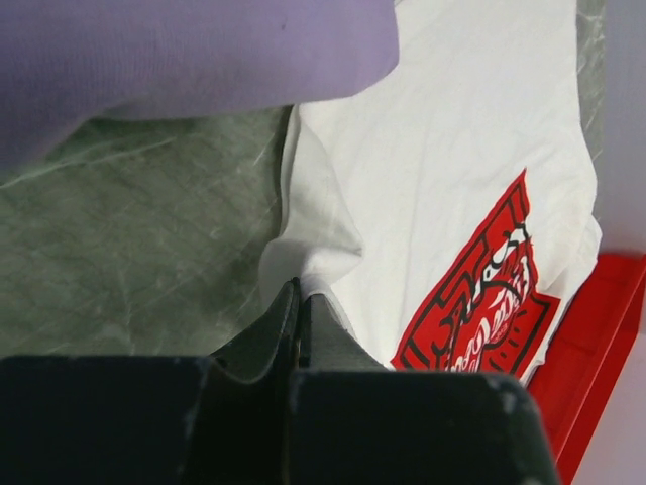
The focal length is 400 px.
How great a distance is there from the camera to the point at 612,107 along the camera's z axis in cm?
54.2

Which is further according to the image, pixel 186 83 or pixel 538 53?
pixel 538 53

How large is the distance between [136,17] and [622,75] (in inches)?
25.10

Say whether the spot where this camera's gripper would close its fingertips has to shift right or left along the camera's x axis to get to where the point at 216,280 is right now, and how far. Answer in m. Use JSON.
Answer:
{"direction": "left", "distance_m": 0.048}

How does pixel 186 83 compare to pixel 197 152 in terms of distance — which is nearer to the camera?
pixel 186 83

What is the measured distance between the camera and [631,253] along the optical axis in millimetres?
713

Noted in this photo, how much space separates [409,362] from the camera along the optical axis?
1.144ft

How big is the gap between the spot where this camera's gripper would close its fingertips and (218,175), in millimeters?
77

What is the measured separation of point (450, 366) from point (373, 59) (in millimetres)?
353

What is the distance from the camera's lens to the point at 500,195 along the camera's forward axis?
39.1 cm

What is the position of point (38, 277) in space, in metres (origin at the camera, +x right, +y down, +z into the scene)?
(-0.108, 0.012, 0.150)

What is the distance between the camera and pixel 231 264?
0.206 m

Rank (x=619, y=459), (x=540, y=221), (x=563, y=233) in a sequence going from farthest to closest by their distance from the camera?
1. (x=619, y=459)
2. (x=563, y=233)
3. (x=540, y=221)

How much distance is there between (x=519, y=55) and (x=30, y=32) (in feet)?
1.295

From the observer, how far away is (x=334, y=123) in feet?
0.742

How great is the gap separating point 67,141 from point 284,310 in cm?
10.6

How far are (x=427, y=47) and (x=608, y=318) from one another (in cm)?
61.9

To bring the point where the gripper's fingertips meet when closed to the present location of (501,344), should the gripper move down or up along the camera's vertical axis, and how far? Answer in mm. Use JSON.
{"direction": "down", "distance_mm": 107}

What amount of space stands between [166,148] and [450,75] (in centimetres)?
21.9

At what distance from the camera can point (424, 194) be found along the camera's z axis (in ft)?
0.991

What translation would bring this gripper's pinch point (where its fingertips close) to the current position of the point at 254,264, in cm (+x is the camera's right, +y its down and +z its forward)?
(-3.0, -0.7, 6.7)

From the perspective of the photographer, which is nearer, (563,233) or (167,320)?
(167,320)

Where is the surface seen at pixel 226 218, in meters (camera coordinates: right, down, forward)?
(-0.047, -0.013, 0.197)

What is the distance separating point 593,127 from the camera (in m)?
0.538

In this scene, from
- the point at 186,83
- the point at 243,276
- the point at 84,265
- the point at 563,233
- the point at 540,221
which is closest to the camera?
the point at 186,83

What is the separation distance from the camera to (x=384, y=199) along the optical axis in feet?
0.892

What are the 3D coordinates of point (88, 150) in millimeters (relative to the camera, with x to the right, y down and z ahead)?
(-89, -36, 150)
